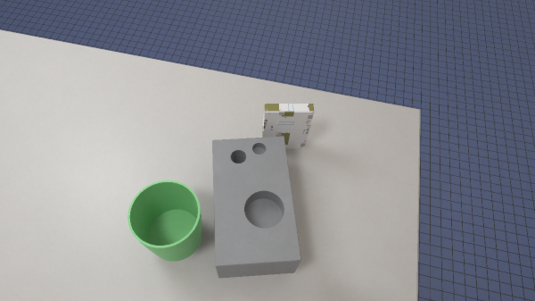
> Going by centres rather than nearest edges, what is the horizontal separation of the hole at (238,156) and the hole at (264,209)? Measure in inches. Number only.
2.4
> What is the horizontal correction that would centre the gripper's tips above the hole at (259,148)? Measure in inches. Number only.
7.0
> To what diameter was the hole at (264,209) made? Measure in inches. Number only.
1.5
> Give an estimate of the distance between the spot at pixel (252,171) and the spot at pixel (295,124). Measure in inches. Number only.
2.8
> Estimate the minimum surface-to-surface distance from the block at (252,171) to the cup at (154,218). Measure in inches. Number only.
0.5
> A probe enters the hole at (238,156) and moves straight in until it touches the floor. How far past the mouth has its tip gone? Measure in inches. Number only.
1.0
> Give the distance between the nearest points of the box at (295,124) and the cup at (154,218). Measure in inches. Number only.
4.2
